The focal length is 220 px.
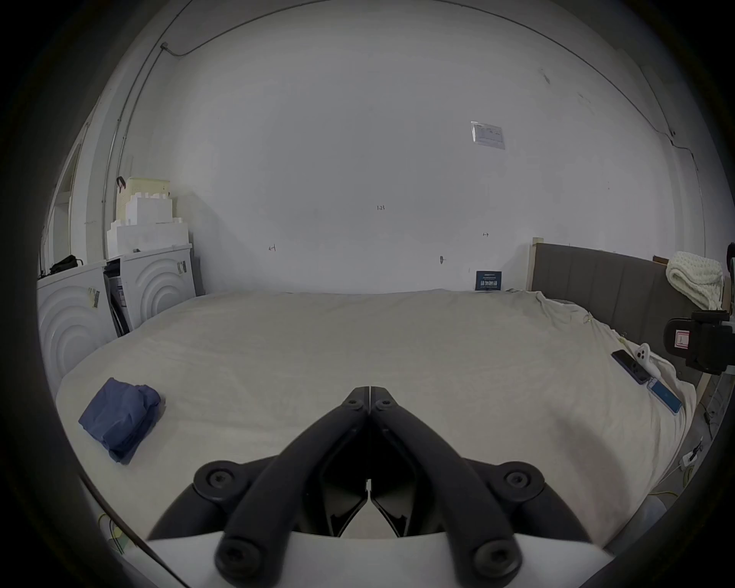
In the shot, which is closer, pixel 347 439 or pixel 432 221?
pixel 347 439

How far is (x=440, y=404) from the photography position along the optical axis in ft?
1.16

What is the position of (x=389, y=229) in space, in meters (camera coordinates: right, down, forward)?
(0.115, -0.351, 1.136)

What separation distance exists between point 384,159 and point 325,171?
33.5 cm

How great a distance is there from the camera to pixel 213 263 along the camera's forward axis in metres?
1.24

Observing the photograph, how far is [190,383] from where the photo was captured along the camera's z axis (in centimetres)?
36.0

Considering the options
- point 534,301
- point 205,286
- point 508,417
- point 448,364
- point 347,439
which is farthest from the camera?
point 205,286

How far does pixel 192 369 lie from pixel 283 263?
2.908 feet

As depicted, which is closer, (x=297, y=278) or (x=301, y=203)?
(x=301, y=203)

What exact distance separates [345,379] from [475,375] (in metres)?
0.29

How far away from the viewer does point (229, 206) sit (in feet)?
3.72

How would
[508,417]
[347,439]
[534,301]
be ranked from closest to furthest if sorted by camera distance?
[347,439]
[508,417]
[534,301]

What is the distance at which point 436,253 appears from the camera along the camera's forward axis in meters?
1.15

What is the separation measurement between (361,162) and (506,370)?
1.15 meters

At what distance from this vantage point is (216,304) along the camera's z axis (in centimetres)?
91.1

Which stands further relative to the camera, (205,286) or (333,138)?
(205,286)

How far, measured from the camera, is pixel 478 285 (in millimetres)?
1182

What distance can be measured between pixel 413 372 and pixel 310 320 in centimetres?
43.9

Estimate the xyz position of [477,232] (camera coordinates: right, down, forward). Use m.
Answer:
(0.622, -0.358, 1.107)

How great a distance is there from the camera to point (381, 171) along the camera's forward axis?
3.459 ft

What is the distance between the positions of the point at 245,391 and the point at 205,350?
0.851 ft

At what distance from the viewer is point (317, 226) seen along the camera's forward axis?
115.0 cm

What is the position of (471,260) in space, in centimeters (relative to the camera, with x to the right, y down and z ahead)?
(59.3, -19.8, 115.0)
